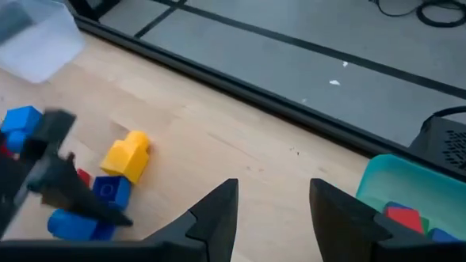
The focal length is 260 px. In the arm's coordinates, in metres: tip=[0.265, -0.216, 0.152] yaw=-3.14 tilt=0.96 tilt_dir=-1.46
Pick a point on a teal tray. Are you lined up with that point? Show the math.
Teal tray: pixel (423, 190)
Spot straight below the gripper: (285, 257)
Gap right in the image ≈ 0.128 m
Gap up in the image ≈ 0.049 m
Image right, in the arm's axes = (cos(yaw), sin(yaw)) = (cos(-3.14), sin(-3.14)) = (-1.000, -0.002)
Image up, in the arm's axes = (-sin(yaw), cos(yaw)) = (0.002, -1.000)
Move = gap right × image right + gap up × image up = 0.128 × (-1.000, -0.002) + 0.049 × (0.002, -1.000) = (-0.128, -0.049) m
Target = tip + move = (0.265, -0.216) + (-0.128, -0.049) = (0.137, -0.265) m
Distance to move = √((-0.128)² + (-0.049)²) = 0.137 m
Lined up (within 0.02 m)? 0.137 ≥ 0.02, so no
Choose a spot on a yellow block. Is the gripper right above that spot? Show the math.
Yellow block: pixel (127, 154)
Spot straight below the gripper: (285, 257)
Gap right in the image ≈ -0.164 m
Gap up in the image ≈ 0.101 m
Image right, in the arm's axes = (cos(yaw), sin(yaw)) = (cos(-3.14), sin(-3.14)) = (-1.000, -0.002)
Image up, in the arm's axes = (-sin(yaw), cos(yaw)) = (0.002, -1.000)
Move = gap right × image right + gap up × image up = -0.164 × (-1.000, -0.002) + 0.101 × (0.002, -1.000) = (0.164, -0.101) m
Target = tip + move = (0.265, -0.216) + (0.164, -0.101) = (0.429, -0.317) m
Distance to move = √(0.164² + (-0.101)²) = 0.193 m
Lined up (within 0.02 m)? 0.193 ≥ 0.02, so no
